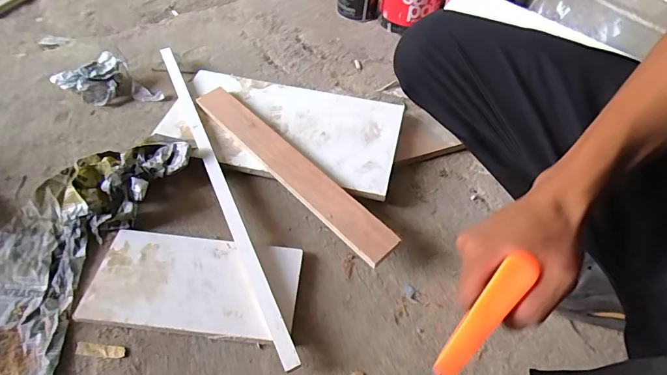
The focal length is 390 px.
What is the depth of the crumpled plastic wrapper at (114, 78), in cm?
76.6
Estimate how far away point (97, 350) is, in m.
0.486
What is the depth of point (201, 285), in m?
0.529
